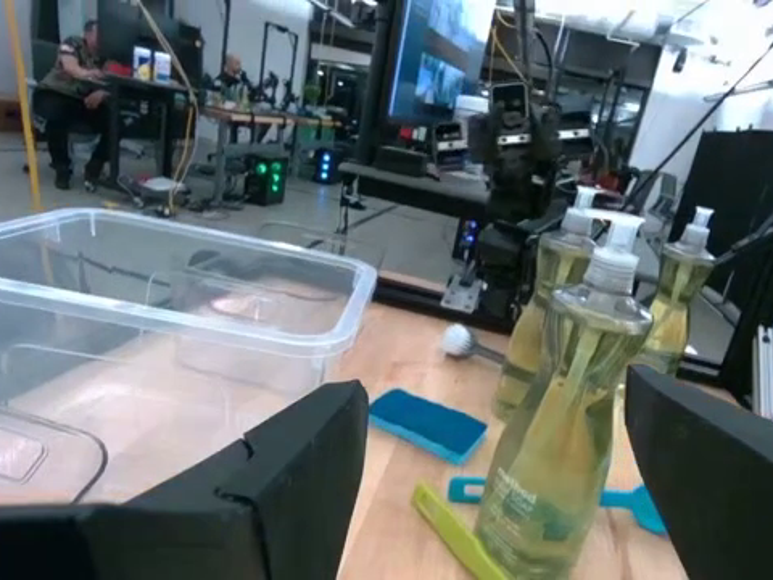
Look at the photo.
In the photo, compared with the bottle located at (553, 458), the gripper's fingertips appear higher.
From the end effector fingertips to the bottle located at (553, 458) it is 23.3 centimetres.
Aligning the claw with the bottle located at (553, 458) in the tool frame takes 5.7 centimetres to the right and 14.8 centimetres down.
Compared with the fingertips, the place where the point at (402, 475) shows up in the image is lower.
